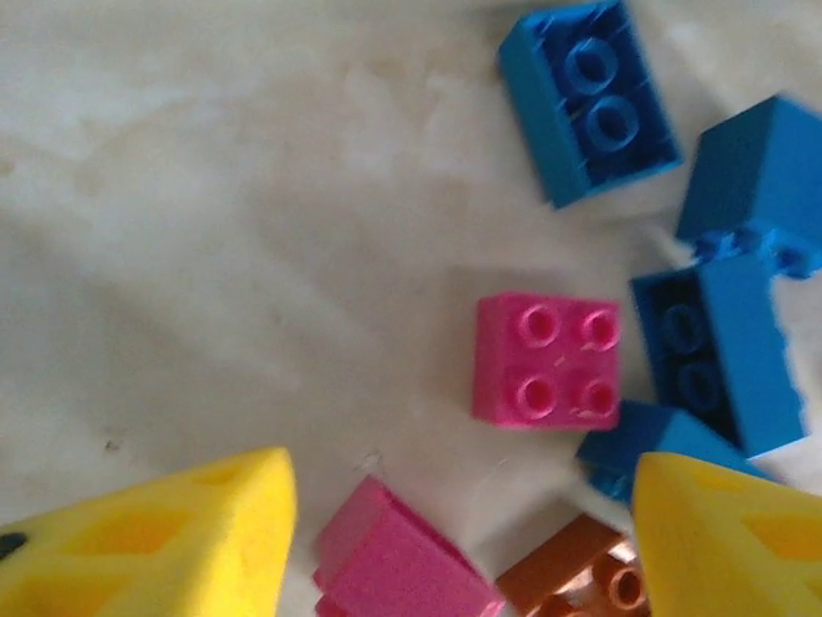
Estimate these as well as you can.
Operator: In terms of horizontal position, is the pink two-by-two brick seen at x=546, y=359 to the right of the gripper? (Y/N)
Robot: Y.
Operator: The pink two-by-two brick seen at x=546, y=359 is the destination. Which way should the blue brick seen at x=718, y=354 be pushed: left or right?
Robot: Left.
Operator: If the gripper travels 3 cm the way it's pointing, do its fingertips stop short of the point level with the pink two-by-two brick seen at x=546, y=359? (Y/N)
Robot: Y.
